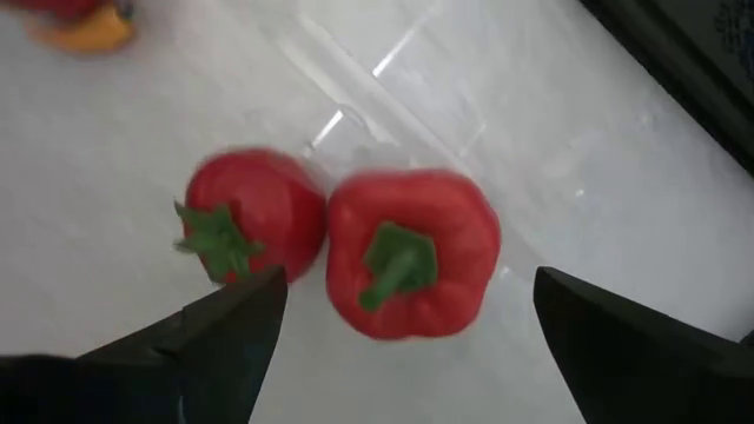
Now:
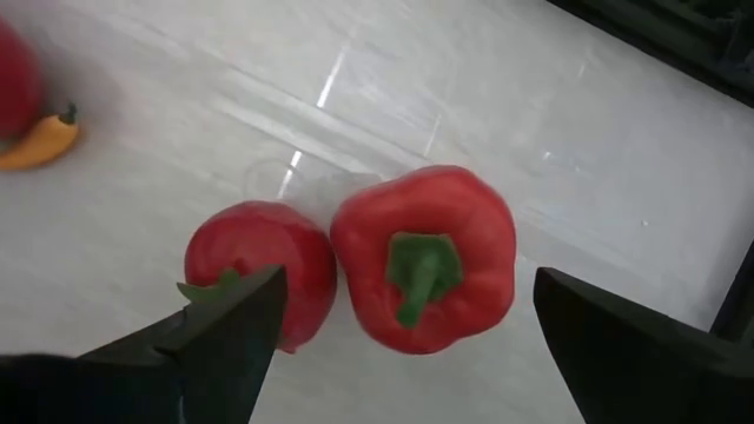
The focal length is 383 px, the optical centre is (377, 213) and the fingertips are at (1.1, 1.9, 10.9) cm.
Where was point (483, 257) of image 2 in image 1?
[459, 269]
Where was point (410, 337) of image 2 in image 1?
[369, 321]
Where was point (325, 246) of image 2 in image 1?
[321, 211]
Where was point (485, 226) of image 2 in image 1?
[471, 241]
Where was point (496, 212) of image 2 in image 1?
[486, 231]
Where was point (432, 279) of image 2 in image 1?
[405, 274]
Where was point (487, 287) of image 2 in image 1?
[454, 297]
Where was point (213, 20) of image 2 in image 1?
out of view
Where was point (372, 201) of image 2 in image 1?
[375, 186]
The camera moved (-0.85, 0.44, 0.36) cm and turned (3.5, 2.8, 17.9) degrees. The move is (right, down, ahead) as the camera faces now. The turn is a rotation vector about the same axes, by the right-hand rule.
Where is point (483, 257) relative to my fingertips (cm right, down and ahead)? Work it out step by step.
In image 1: (459, 269)
Lens distortion: small
Without the rotation = (459, 269) rotated by (-3.5, -2.8, -17.9) degrees = (457, 267)
Parallax in x = 457 − 483 = -26 px
Pixels from centre = 457 − 377 = 80 px
Depth = (focal length × move right − pixels from centre × move ahead) ÷ parallax = (383 × (-0.85) − 80 × 0.36) ÷ (-26) = (-325.55 − 28.8) ÷ (-26) = -354.35 ÷ (-26) = 13.6 cm
Right of the camera = (x − centre x) × depth ÷ focal length = (483 − 377) × 13.6 ÷ 383 = 3.8 cm
Down from the camera = (y − centre y) × depth ÷ focal length = (257 − 213) × 13.6 ÷ 383 = 1.6 cm
Offset = (right, down, depth) − fingertips = (3.8, 1.6, 13.6) − (1.1, 1.9, 10.9) = (2.7, -0.3, 2.7) cm
Between the fingers? no
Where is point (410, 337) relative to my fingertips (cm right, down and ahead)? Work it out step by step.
In image 1: (369, 321)
Lens distortion: small
Without the rotation = (369, 321) rotated by (-3.5, -2.8, -17.9) degrees = (388, 346)
Parallax in x = 388 − 410 = -22 px
Pixels from centre = 388 − 377 = 11 px
Depth = (focal length × move right − pixels from centre × move ahead) ÷ parallax = (383 × (-0.85) − 11 × 0.36) ÷ (-22) = (-325.55 − 3.96) ÷ (-22) = -329.51 ÷ (-22) = 15.0 cm
Right of the camera = (x − centre x) × depth ÷ focal length = (410 − 377) × 15.0 ÷ 383 = 1.3 cm
Down from the camera = (y − centre y) × depth ÷ focal length = (337 − 213) × 15.0 ÷ 383 = 4.9 cm
Offset = (right, down, depth) − fingertips = (1.3, 4.9, 15.0) − (1.1, 1.9, 10.9) = (0.2, 3.0, 4.1) cm
Between the fingers? no
